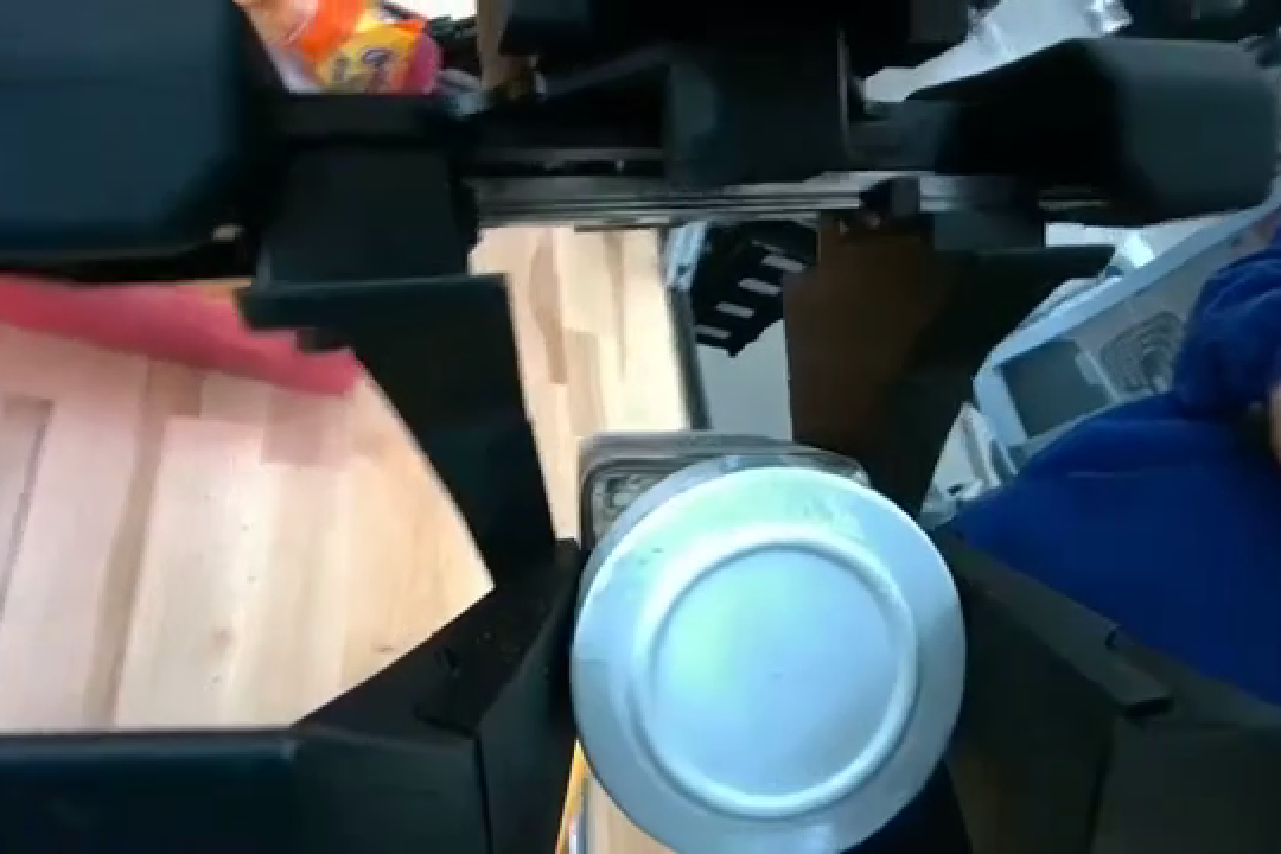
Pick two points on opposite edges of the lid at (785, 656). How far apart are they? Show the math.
Actual size: about 4.2 cm
Opposite edges: (572, 650), (961, 661)
Size in the image = sqrt((961 - 572)^2 + (661 - 650)^2) = 389 px
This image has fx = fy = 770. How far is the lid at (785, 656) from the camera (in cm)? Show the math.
Depth = focal length * actual size / size in the image = 770 * 4.2 / 389 = 8.3 cm
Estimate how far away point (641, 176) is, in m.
0.109
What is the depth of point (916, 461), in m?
0.125
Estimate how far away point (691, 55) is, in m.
0.086
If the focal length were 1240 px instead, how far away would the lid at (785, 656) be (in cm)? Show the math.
Depth = focal length * actual size / size in the image = 1240 * 4.2 / 389 = 13.4 cm
